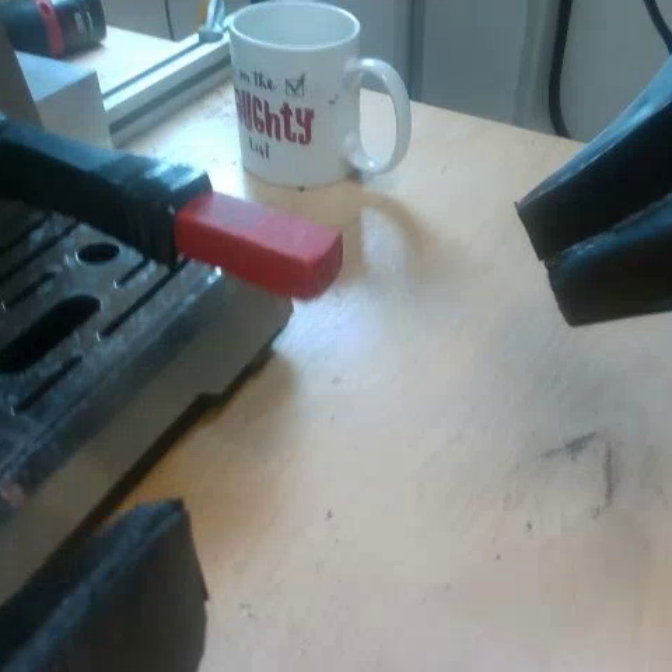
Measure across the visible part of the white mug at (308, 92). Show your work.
Physical size ≈ 10.9 cm
Edges: (235, 100), (402, 82)
Apparent size = √((402 - 235)² + (100 - 82)²) = 168 px
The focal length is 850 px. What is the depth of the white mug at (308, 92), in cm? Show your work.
Depth = focal length · physical size / apparent size = 850 · 10.9 / 168 = 55.1 cm
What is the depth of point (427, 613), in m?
0.329
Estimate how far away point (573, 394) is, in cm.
43.0
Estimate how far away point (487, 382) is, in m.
0.432
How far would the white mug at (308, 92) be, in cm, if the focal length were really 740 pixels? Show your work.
Depth = focal length · physical size / apparent size = 740 · 10.9 / 168 = 48.0 cm
